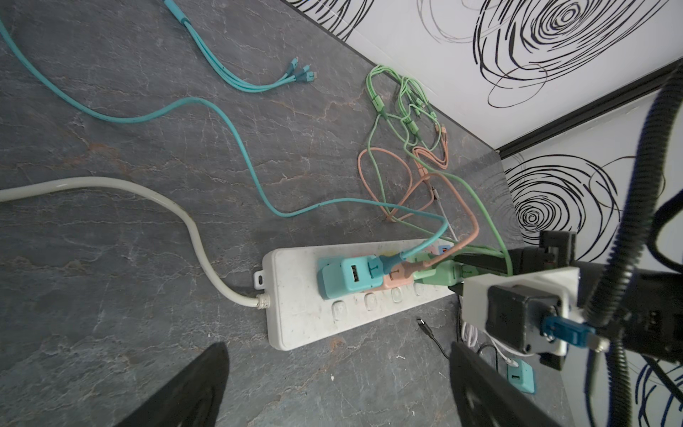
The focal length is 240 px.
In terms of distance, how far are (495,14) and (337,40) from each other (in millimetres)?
287

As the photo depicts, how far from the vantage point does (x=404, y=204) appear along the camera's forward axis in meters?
0.385

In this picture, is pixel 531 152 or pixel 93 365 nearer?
pixel 93 365

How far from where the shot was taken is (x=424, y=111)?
20.25 inches

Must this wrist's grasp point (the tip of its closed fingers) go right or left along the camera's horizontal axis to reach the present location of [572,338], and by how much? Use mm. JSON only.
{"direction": "right", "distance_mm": 122}

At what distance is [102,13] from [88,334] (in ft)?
0.814

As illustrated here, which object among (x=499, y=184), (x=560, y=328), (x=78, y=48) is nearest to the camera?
(x=560, y=328)

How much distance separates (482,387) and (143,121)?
277 millimetres

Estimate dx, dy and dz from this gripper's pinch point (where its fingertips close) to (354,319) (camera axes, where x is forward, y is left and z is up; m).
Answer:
(0.140, -0.015, -0.046)

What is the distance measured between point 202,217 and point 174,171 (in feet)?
0.143

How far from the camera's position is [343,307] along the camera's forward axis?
0.230 meters

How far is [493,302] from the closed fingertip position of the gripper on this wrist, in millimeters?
112

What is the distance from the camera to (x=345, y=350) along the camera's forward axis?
9.96 inches

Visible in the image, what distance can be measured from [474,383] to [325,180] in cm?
25.1

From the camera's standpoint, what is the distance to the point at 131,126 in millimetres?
198

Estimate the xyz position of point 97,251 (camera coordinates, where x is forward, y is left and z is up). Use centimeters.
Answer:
(16.5, 16.8, -2.3)

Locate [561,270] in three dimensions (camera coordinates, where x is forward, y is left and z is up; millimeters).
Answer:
(174, -162, -38)

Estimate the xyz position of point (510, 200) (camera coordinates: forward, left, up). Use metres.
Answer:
(0.674, -0.483, 0.039)

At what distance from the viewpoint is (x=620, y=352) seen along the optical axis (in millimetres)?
156

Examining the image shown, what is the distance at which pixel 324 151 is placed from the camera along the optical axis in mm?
315

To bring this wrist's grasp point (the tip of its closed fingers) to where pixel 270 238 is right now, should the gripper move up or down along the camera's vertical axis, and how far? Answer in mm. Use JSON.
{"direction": "up", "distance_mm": 29}

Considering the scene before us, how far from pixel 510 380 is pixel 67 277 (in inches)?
23.21

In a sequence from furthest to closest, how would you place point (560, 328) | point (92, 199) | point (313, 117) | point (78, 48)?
point (313, 117) > point (78, 48) > point (92, 199) > point (560, 328)

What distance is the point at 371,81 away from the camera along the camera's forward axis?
0.417 m

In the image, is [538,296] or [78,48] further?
[78,48]

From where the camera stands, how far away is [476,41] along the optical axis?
18.49 inches

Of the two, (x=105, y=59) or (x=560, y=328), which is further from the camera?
(x=105, y=59)
